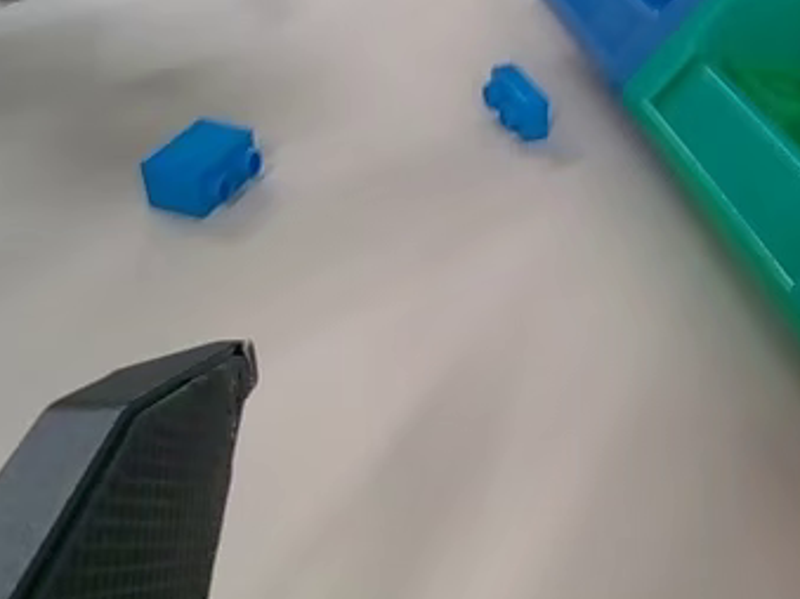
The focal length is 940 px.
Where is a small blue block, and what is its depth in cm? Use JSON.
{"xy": [213, 159], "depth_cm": 27.3}
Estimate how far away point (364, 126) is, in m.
0.32
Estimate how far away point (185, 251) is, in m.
0.26
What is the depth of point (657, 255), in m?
0.27
